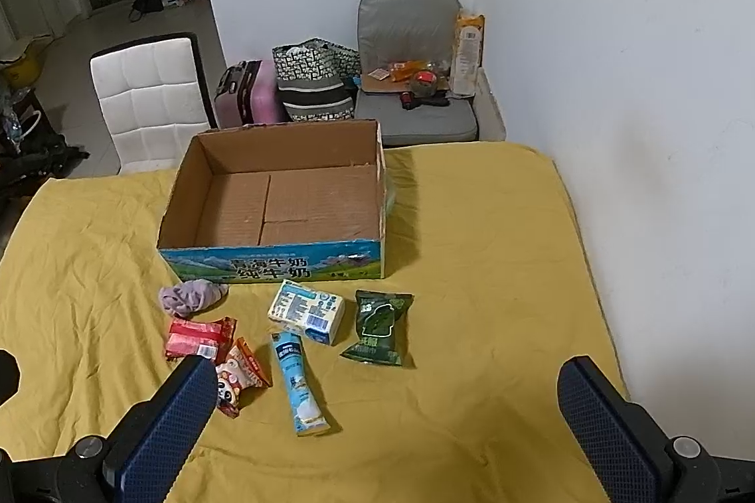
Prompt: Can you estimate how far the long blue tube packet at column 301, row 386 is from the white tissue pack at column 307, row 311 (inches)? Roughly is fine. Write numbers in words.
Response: four inches

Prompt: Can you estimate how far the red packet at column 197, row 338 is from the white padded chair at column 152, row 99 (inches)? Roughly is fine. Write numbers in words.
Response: thirty-four inches

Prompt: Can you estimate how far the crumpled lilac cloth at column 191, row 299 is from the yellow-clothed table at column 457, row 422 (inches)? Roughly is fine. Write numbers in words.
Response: sixteen inches

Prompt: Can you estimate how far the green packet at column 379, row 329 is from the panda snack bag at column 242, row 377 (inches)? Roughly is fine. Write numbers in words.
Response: seven inches

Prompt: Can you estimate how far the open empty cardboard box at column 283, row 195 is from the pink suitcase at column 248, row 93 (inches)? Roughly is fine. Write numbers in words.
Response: thirty-one inches

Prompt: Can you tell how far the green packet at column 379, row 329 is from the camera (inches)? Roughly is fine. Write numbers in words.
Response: twenty inches

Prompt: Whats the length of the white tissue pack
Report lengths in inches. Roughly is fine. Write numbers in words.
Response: four inches

